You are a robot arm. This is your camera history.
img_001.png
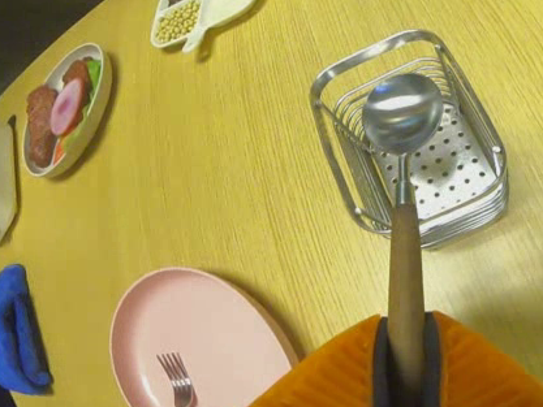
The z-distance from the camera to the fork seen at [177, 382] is 13.5 inches.
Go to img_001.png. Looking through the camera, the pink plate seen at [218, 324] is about 12.9 inches away.
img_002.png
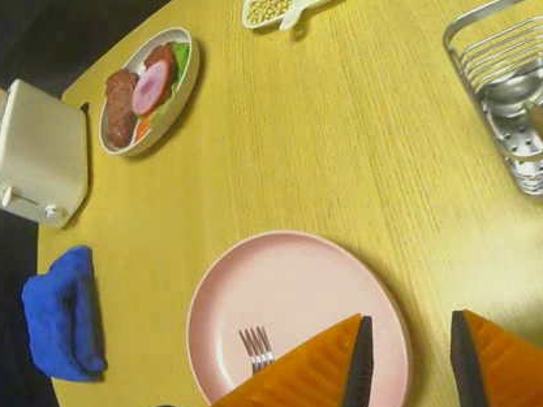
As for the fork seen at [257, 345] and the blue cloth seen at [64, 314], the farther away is the blue cloth.
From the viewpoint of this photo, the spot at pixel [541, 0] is 10.3 inches away.
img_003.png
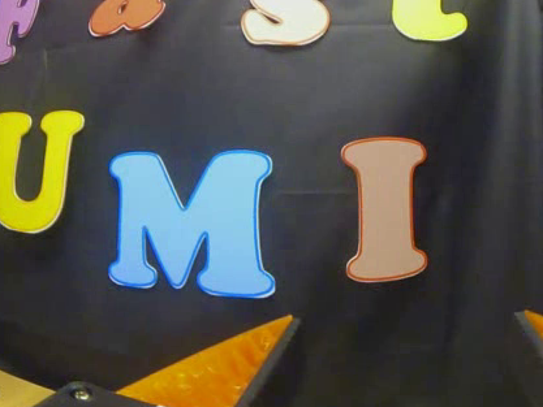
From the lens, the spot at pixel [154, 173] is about 31.2 inches away.
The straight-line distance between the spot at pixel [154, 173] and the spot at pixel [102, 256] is 8.5 inches.
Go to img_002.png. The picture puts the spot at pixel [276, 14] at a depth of 17.5 inches.
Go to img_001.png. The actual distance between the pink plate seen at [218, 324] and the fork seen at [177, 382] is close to 3.4 inches.
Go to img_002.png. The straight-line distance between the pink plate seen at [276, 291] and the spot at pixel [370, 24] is 11.6 inches.
